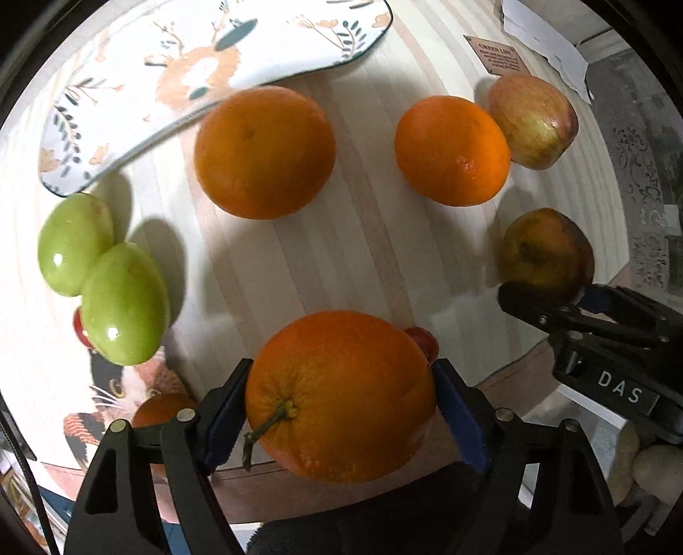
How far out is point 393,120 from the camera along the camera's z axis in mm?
122

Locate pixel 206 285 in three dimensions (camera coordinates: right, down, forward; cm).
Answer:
(-7.2, -0.3, 12.3)

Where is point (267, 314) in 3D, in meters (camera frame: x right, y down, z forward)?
(-0.039, 0.011, 0.130)

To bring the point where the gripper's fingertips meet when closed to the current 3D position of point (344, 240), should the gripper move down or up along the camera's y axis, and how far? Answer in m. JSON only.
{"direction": "up", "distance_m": 0.060}

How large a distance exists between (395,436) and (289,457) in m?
0.035

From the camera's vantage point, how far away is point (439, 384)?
0.304ft

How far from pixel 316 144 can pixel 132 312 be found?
0.103 m

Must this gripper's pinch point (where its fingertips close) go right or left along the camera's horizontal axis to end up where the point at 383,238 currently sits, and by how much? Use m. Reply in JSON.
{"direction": "right", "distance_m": 0.020}

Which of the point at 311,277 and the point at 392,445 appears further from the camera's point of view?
the point at 311,277

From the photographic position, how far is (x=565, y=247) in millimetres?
103

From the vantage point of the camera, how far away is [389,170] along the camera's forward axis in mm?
127

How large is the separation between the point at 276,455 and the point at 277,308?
74 mm

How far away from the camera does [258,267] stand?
126mm

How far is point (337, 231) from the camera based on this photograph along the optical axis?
0.128m

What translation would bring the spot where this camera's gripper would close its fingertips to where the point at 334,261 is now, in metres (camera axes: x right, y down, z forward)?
(-0.005, -0.050, 0.000)

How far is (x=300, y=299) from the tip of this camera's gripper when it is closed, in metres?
0.038

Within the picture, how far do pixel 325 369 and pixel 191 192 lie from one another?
112 millimetres

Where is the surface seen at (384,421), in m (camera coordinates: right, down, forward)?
(0.012, 0.040, 0.074)

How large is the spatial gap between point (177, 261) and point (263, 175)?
0.075 metres

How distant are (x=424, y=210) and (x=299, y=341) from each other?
9.6 centimetres

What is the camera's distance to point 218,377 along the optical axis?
13.1cm

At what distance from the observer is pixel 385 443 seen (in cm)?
7.3

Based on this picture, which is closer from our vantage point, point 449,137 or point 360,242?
point 449,137

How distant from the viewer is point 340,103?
0.384ft

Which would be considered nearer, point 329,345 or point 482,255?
point 329,345
